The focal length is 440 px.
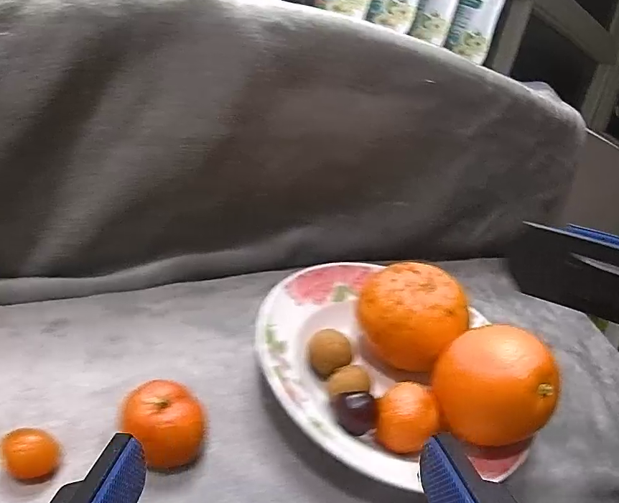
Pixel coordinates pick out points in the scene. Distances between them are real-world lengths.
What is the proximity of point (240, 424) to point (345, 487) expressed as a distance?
0.06m

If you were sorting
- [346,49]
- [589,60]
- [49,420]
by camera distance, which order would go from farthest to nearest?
[589,60] → [346,49] → [49,420]

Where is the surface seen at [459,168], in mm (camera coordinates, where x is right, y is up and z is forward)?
(136, 78, 382)

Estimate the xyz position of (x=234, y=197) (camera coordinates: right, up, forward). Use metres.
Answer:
(-0.050, 0.037, 0.297)

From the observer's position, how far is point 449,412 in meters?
0.21

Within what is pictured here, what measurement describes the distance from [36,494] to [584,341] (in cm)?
46.4

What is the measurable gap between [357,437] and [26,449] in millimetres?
162

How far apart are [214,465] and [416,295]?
0.15 meters

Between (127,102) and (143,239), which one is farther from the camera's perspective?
(143,239)

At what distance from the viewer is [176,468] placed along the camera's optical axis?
18.1 centimetres

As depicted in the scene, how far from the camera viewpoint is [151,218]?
0.904ft

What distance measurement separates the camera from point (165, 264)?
0.991 feet

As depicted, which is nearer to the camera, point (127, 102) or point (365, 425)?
point (365, 425)

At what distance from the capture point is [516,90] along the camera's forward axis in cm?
36.7

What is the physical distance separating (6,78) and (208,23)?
0.12 metres

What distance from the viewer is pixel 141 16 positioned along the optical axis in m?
0.21

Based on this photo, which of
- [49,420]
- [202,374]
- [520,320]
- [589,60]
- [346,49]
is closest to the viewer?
[49,420]

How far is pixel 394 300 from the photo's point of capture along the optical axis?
25.4 cm

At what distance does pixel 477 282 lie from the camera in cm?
41.4

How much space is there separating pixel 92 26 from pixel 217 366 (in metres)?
0.21

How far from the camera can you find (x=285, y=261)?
1.164 ft

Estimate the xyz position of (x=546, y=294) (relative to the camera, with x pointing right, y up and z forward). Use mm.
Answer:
(63, -9, 105)

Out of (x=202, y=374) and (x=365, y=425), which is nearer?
(x=365, y=425)
